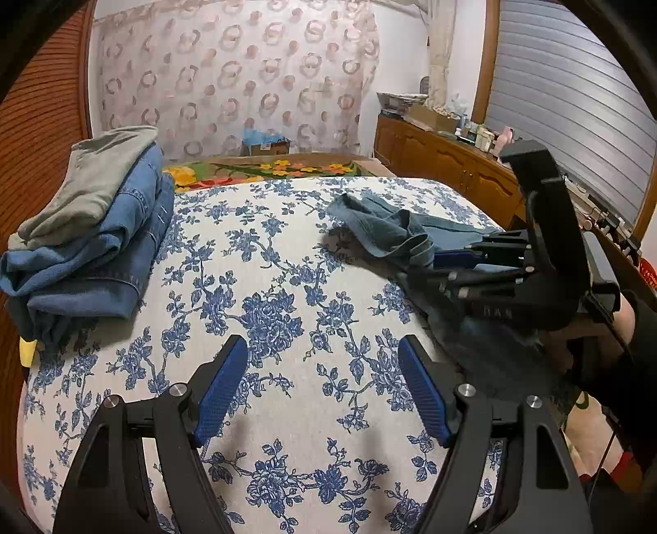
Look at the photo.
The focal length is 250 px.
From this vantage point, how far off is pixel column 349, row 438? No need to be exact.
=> 13 centimetres
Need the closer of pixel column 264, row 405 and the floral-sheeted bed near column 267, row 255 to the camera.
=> pixel column 264, row 405
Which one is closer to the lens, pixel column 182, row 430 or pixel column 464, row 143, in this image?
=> pixel column 182, row 430
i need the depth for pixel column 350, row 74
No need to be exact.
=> 157 centimetres
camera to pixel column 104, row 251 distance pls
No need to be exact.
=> 14 centimetres
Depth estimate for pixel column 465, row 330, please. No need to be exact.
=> 18 centimetres
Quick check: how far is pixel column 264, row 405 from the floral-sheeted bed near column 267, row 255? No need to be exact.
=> 15 centimetres
